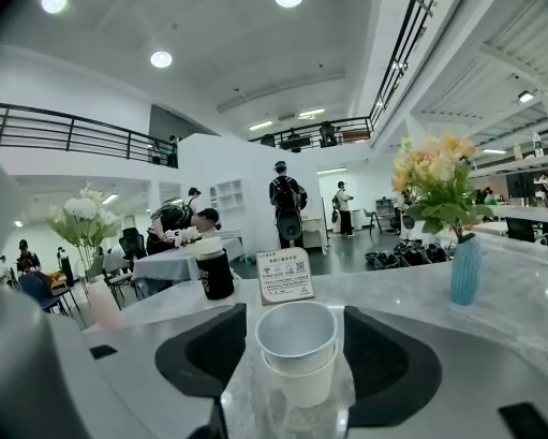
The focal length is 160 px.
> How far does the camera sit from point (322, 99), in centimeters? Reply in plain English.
Relative to the camera, point (322, 99) sits at a depth of 509.2 centimeters.
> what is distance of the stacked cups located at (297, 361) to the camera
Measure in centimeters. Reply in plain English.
In this image, the depth of the stacked cups located at (297, 361) is roughly 9.4 centimeters.
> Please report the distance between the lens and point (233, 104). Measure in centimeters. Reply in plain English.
From the viewpoint of this photo, point (233, 104) is 555.5 centimeters away.
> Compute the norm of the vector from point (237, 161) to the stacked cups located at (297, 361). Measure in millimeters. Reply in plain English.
The real-world distance between point (237, 161) and the stacked cups located at (297, 361) is approximately 4078 millimeters.
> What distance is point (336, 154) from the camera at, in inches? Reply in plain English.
Point (336, 154) appears at a camera distance of 176.1 inches.
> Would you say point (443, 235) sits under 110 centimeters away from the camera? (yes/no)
no
